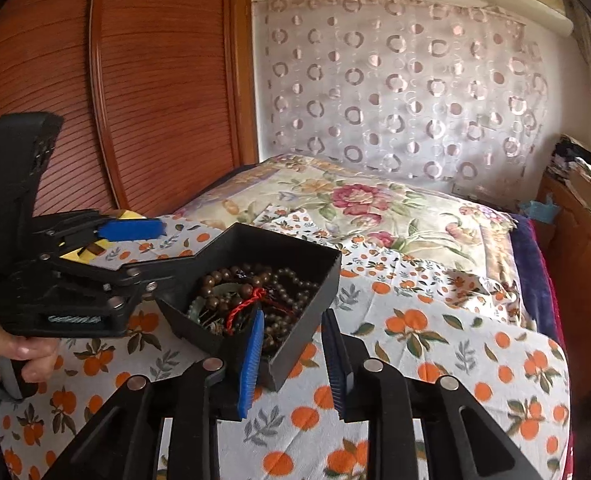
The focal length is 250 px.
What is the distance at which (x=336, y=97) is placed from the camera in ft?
5.798

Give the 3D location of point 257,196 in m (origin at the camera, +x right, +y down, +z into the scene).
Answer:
(-0.155, -0.180, 1.024)

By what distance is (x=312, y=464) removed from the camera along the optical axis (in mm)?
125

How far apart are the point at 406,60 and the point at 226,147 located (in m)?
1.417

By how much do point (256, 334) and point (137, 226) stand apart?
0.154 metres

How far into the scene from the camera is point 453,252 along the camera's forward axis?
2.439ft

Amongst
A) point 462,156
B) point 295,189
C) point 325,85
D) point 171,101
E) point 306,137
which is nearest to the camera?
point 171,101

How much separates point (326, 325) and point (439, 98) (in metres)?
1.959

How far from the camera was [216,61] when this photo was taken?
963 millimetres

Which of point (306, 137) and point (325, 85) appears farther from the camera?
point (306, 137)

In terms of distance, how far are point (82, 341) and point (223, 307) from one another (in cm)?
19.2

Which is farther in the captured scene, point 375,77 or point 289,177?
point 375,77

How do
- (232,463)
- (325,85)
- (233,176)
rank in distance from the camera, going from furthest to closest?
(325,85) → (233,176) → (232,463)

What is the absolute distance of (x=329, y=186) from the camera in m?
1.173

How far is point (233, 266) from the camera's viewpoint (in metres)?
0.282

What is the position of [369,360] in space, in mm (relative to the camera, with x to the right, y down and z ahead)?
(26, 42, 78)

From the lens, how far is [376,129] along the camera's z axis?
1771mm

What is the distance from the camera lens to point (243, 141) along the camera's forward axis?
1341 millimetres

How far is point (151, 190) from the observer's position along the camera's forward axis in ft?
2.925

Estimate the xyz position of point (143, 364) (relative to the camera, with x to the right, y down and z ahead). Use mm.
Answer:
(-146, 117, 189)

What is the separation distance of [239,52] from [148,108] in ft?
4.523

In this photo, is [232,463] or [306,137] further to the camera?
[306,137]
